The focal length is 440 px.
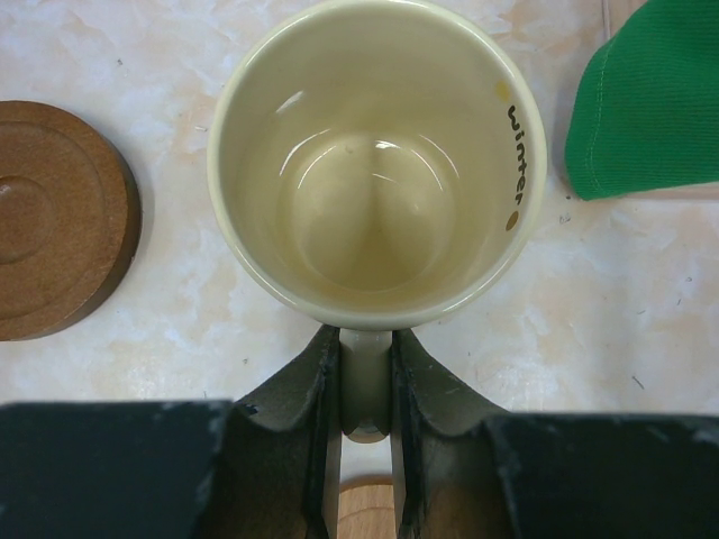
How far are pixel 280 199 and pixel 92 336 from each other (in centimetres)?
12.8

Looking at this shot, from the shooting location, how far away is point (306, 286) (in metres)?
0.116

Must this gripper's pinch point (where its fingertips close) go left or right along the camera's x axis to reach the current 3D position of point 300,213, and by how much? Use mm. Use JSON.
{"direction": "left", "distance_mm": 21}

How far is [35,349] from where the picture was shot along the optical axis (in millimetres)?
196

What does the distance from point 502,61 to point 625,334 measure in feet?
0.512

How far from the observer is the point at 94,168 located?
197 mm

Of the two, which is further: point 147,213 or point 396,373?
point 147,213

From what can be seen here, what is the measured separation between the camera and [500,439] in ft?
0.111

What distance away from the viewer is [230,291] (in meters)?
0.202

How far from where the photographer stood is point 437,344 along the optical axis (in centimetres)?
20.1

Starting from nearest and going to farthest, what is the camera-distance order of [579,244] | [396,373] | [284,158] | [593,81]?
[396,373] < [284,158] < [593,81] < [579,244]

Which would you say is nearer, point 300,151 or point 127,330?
point 300,151

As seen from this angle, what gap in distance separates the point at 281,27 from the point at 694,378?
0.226 metres

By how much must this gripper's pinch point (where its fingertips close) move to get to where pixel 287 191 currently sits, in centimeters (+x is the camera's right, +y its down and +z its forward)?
(-2.5, -4.3, -1.4)

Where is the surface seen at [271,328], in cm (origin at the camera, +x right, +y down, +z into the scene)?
(-4.3, 2.6, 20.0)

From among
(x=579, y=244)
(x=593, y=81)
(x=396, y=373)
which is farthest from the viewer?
(x=579, y=244)

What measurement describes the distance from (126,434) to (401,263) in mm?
114

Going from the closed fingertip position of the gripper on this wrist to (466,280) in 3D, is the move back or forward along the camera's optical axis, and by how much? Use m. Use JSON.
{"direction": "back", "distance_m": 0.041}

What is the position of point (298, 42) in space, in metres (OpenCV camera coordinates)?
(-0.016, -0.056, 0.106)

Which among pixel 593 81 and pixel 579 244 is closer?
pixel 593 81

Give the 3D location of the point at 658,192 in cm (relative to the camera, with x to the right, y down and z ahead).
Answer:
(14.3, -3.8, 21.1)

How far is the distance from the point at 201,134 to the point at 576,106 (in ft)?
0.574

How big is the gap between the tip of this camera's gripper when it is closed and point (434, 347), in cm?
6.2

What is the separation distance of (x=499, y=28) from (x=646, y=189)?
112mm

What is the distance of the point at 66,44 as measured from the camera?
0.706ft

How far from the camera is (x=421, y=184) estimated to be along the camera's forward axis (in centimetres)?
14.2

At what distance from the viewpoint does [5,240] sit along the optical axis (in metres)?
0.196
